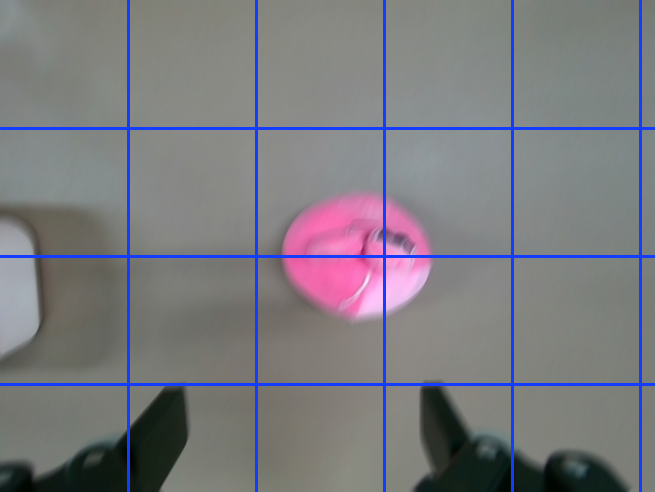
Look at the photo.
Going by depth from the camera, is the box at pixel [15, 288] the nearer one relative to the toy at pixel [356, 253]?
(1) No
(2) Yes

1

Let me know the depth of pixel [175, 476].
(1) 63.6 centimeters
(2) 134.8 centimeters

1

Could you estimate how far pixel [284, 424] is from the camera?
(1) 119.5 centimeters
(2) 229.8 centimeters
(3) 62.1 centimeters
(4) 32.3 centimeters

3

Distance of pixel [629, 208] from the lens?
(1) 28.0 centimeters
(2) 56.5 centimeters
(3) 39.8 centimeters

2

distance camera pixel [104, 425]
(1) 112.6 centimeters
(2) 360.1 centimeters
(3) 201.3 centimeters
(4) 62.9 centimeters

4

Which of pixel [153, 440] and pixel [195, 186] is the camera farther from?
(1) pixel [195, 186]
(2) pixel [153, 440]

1

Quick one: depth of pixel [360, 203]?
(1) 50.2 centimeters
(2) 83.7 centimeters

1

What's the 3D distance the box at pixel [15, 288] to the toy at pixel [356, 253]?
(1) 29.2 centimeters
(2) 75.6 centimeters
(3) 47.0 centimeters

3

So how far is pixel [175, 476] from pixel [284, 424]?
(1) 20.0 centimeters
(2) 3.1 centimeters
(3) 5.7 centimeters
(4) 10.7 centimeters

1

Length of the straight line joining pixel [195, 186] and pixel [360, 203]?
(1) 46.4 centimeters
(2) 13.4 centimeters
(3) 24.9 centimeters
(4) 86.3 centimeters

3

